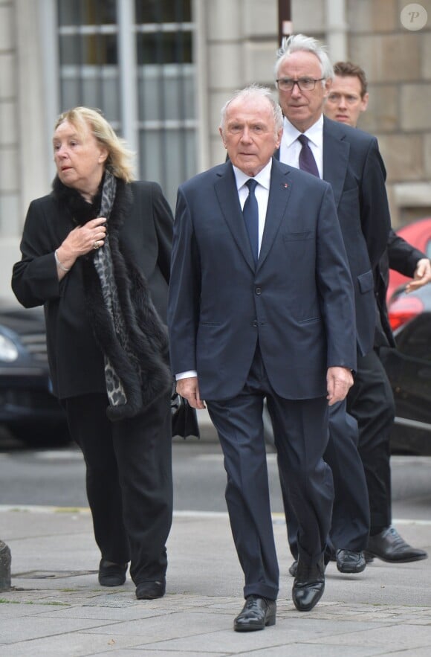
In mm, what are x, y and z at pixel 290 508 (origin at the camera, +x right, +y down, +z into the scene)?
(290, 692, 11213)

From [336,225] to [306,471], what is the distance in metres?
0.84

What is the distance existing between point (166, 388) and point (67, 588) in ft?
2.98

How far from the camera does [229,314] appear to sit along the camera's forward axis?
32.0ft

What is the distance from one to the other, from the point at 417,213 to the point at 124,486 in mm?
21184

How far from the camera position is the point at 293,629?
9340 millimetres

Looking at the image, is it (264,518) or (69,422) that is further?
(69,422)

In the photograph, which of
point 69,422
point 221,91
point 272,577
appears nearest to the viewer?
point 272,577

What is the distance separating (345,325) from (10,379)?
12.7m

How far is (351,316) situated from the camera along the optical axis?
9.83 m

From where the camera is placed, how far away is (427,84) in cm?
3198

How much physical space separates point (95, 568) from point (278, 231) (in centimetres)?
316

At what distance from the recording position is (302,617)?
9.74 m

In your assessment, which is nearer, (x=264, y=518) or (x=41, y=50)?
(x=264, y=518)

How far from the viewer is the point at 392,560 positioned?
12.6 m

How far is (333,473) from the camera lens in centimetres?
1169

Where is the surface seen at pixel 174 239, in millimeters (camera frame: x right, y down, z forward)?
(-142, -305, 10032)

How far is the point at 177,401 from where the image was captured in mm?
11190

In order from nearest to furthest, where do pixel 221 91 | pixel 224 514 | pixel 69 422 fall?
pixel 69 422, pixel 224 514, pixel 221 91

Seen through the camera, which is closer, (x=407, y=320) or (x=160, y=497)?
(x=160, y=497)

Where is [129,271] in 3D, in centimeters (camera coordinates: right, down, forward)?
(-33, -22, 1112)

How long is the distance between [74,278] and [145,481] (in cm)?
83

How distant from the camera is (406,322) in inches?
634
